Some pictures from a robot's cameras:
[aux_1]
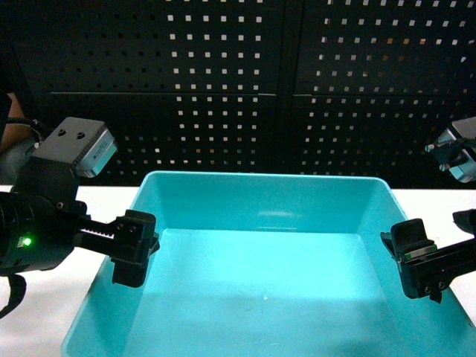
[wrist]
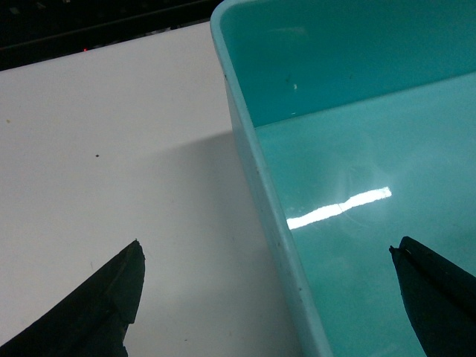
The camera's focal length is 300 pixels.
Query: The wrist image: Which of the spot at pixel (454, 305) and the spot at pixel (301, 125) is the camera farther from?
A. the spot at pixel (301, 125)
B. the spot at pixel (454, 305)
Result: A
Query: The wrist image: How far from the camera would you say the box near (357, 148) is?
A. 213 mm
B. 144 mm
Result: A
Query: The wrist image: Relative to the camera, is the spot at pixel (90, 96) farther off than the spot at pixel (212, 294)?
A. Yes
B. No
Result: A
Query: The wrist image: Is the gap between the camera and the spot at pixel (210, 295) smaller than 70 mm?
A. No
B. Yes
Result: A
